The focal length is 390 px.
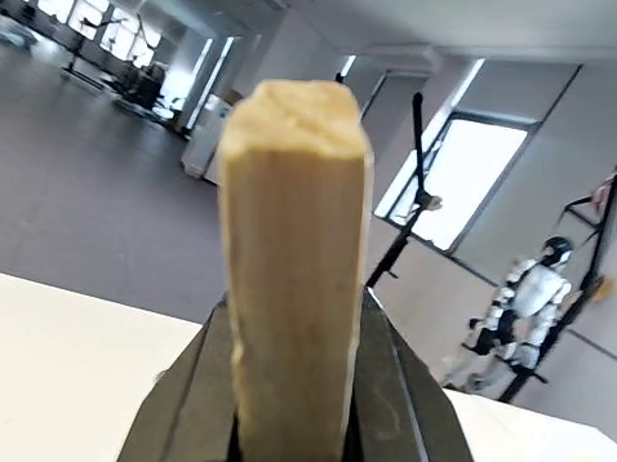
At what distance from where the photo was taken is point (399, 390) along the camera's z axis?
0.201 feet

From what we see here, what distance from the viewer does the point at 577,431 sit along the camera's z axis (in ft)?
3.374

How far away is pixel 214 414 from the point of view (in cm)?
5.7

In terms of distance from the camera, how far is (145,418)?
0.189ft

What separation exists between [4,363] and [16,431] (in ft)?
0.224

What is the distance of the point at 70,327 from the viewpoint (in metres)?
0.379

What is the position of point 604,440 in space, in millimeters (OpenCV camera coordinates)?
(851, 602, 1095)

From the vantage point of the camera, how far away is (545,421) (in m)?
0.960

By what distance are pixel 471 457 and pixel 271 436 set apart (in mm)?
28

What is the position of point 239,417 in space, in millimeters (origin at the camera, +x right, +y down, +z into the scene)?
(-10, 27, 56)

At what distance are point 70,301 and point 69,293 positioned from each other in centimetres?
1.5

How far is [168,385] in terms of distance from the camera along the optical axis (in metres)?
0.062

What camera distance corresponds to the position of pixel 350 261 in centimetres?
4.7

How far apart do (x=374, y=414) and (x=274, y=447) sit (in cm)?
1.6

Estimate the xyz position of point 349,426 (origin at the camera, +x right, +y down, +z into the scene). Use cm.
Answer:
(0.6, 3.0, 5.9)

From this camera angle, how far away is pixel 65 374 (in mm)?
324

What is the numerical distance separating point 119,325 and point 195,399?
0.415 metres
